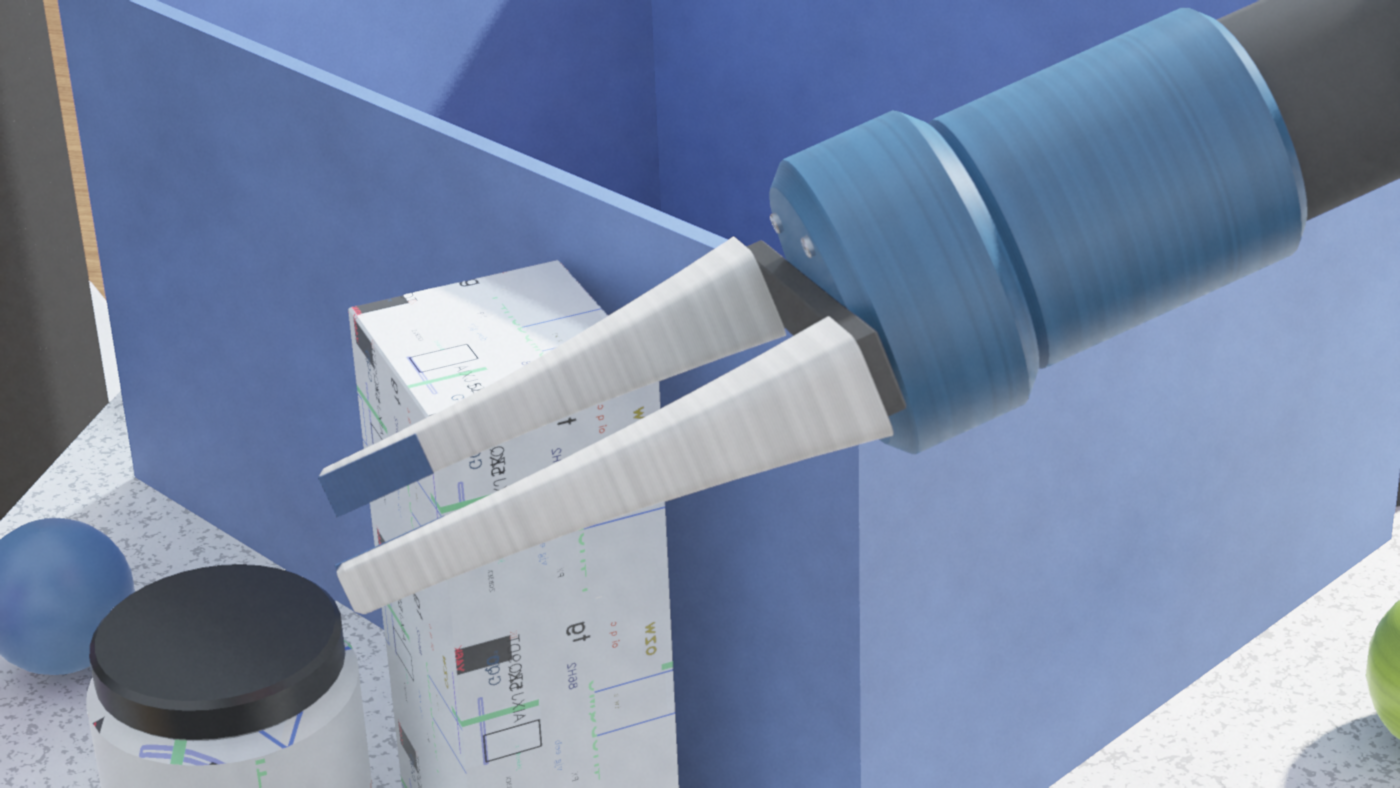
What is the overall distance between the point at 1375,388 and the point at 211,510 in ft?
1.470

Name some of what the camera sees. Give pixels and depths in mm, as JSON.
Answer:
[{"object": "ball", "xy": [57, 592], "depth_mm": 960}]

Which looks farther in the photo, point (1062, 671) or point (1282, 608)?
point (1282, 608)

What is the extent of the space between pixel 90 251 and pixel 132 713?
8.564ft

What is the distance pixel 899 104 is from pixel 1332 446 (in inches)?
9.98

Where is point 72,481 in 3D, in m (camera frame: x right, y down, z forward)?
(-0.255, 0.036, 1.111)

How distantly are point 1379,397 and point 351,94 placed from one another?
0.388 m

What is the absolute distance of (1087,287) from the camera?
0.613 meters

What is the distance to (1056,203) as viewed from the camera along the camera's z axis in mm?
607

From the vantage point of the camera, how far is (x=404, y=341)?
0.800 metres

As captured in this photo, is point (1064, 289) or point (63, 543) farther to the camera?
point (63, 543)

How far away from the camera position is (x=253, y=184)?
37.71 inches

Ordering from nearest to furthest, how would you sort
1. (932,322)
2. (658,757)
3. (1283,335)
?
(932,322)
(658,757)
(1283,335)

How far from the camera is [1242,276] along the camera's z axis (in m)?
0.637

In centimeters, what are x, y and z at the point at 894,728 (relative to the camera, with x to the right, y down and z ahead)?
(6.0, 10.3, 83.7)

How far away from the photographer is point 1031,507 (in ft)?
2.789

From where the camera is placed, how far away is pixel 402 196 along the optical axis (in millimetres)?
893

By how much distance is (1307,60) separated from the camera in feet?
2.033
